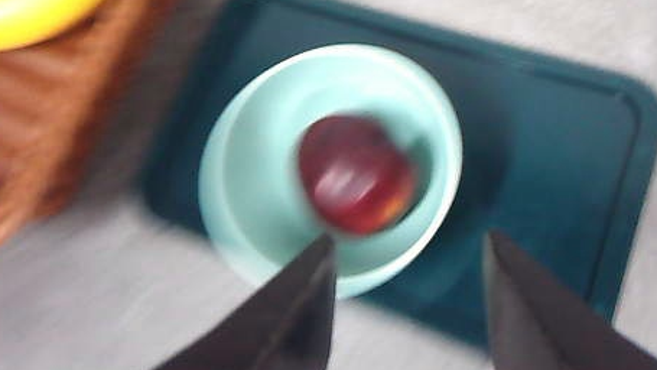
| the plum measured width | 0.060 m. |
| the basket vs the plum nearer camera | The plum. |
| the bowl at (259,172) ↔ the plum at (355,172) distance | 0.063 m. |
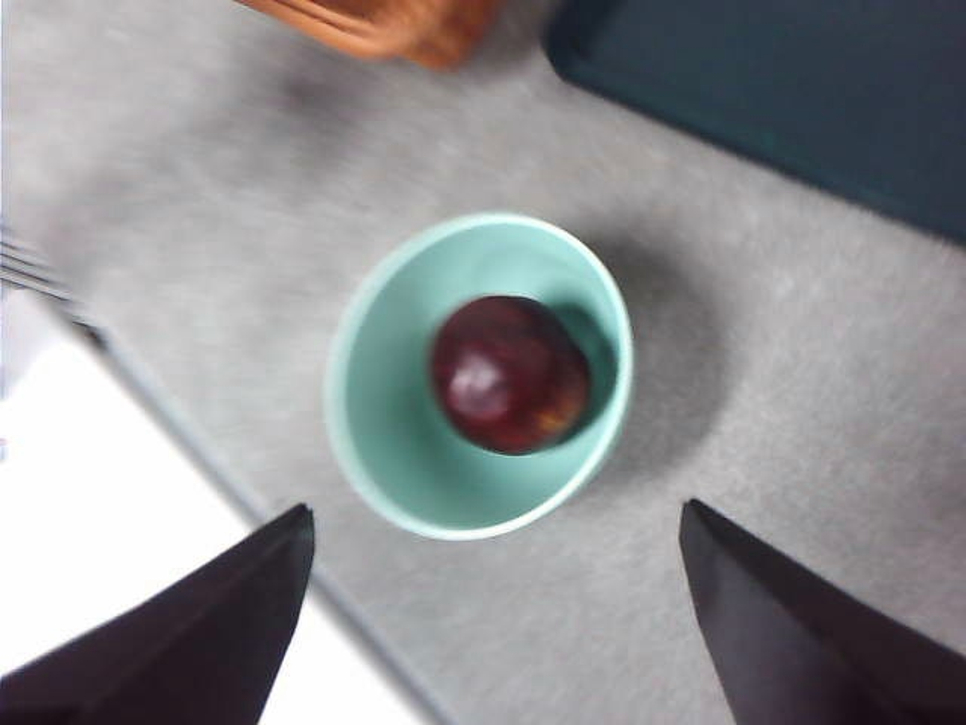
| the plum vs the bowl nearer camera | The plum. |
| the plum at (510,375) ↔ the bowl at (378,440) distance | 0.070 m. |
